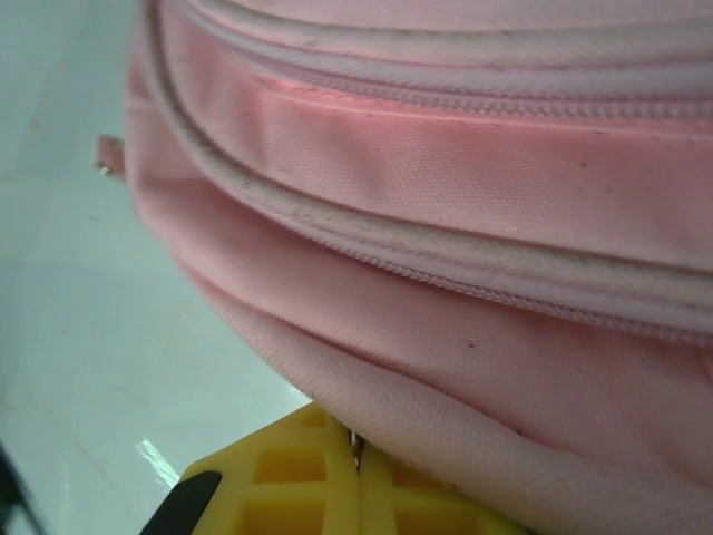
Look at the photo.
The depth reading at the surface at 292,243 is 79 millimetres.
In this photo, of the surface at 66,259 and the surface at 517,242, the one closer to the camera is the surface at 517,242.
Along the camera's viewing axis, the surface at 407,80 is 76 millimetres out.
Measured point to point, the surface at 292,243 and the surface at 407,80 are 35 millimetres apart.
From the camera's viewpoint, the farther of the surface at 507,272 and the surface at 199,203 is the surface at 199,203.
